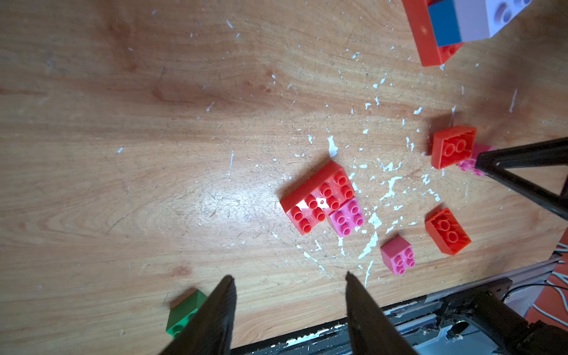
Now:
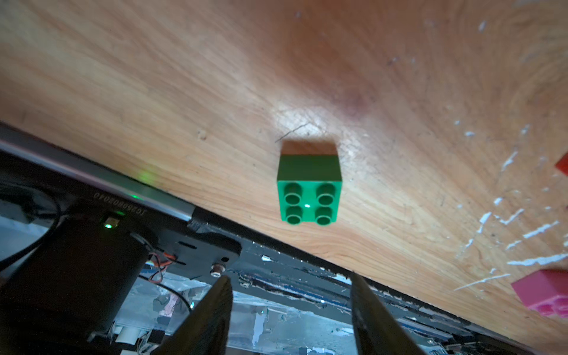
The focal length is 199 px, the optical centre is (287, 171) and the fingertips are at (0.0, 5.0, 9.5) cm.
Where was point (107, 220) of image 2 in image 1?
out of view
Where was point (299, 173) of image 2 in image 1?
[180, 314]
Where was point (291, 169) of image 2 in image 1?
[176, 314]
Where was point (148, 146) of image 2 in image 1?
out of view
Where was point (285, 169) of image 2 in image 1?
[173, 316]
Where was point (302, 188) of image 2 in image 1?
[182, 323]
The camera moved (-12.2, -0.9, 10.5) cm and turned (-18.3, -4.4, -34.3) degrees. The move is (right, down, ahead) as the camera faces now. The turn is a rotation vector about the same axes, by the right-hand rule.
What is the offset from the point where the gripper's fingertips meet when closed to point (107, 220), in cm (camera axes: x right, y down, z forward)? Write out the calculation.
Same point in image 1: out of view, so can't triangulate
Depth by eye ~ 14.4 cm
Right of the camera ~ -13.1 cm
Down from the camera ~ 3.3 cm
From the fingertips = (right, down, depth) - fingertips = (-13.1, 3.3, 14.4) - (0.0, 5.0, 9.5) = (-13.1, -1.7, 4.9) cm
Between the fingers? no
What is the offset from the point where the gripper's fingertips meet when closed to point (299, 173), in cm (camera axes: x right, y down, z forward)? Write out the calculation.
Same point in image 1: (180, 314)
Lens distortion: small
Corrected for the turn = (180, 314) rotated by (18.3, 4.4, 34.3) degrees = (173, 168)
Shift in x = 173 - 299 = -126 px
Pixels from centre = 173 - 287 = -114 px
Depth = (focal length * move right - pixels from centre * move ahead) / shift = (199 * (-12.2) - (-114) * 10.5) / (-126) = (-2427.8 - (-1197)) / (-126) = -1230.8 / (-126) = 9.8 cm
Right of the camera = (x - centre x) * depth / focal length = (299 - 287) * 9.8 / 199 = 0.6 cm
Down from the camera = (y - centre y) * depth / focal length = (173 - 171) * 9.8 / 199 = 0.1 cm
From the fingertips = (right, down, depth) - fingertips = (0.6, 0.1, 9.8) - (0.0, 5.0, 9.5) = (0.6, -4.9, 0.3) cm
Between the fingers? no
